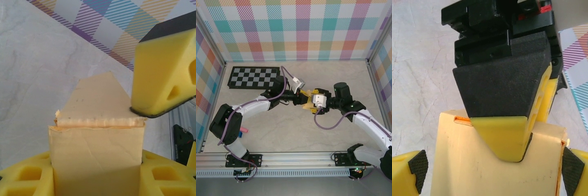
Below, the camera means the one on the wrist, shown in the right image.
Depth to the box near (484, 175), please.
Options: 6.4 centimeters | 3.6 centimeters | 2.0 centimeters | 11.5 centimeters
11.5 centimeters
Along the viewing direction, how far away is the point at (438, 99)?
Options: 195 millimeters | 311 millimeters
311 millimeters
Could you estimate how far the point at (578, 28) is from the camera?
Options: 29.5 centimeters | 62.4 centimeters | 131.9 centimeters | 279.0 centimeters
62.4 centimeters
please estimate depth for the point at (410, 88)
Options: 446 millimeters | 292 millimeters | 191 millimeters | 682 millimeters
292 millimeters
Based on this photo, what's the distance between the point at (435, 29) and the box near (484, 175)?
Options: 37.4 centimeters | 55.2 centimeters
37.4 centimeters
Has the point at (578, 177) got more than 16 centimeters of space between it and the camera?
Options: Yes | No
No
